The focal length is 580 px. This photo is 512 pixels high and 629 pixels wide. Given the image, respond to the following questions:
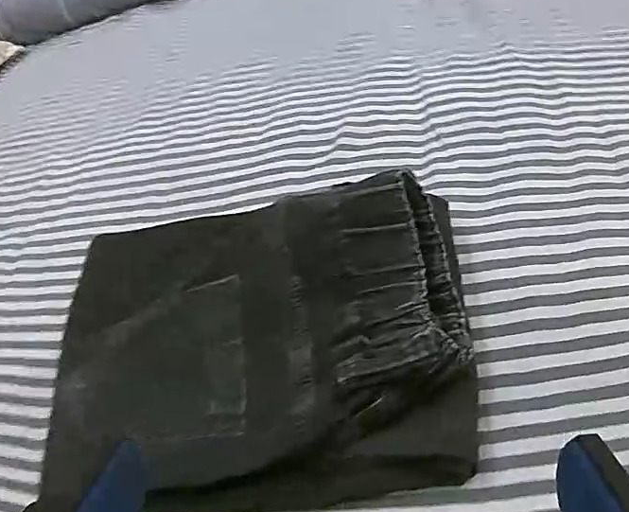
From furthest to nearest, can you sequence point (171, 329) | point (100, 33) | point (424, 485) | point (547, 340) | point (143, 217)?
1. point (100, 33)
2. point (143, 217)
3. point (171, 329)
4. point (547, 340)
5. point (424, 485)

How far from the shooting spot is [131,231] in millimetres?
479

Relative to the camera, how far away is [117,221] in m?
0.525

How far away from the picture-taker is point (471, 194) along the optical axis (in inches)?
17.18

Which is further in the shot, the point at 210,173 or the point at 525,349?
the point at 210,173

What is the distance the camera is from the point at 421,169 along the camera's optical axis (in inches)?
18.63

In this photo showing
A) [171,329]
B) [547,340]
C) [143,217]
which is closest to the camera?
[547,340]

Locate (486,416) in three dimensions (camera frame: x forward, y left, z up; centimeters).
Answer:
(31.2, -9.8, -9.1)

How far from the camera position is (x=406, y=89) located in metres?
0.564

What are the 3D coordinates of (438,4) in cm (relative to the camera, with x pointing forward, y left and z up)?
(70.6, -16.0, 33.5)

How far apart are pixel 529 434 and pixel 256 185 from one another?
31.5 centimetres

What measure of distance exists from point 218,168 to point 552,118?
12.33 inches

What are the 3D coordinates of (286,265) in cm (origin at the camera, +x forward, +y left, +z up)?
(38.8, 1.9, -0.6)

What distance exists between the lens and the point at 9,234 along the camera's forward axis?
56.5 cm

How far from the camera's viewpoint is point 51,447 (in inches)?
14.35

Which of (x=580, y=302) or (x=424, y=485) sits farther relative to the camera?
(x=580, y=302)

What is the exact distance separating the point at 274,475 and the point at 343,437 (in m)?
0.046

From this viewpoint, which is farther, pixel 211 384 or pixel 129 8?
pixel 129 8

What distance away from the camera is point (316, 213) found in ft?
1.232

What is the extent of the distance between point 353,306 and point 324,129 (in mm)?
246

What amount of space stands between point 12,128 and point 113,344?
529 mm

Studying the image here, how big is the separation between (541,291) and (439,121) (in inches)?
8.46

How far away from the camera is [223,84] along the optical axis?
665 mm
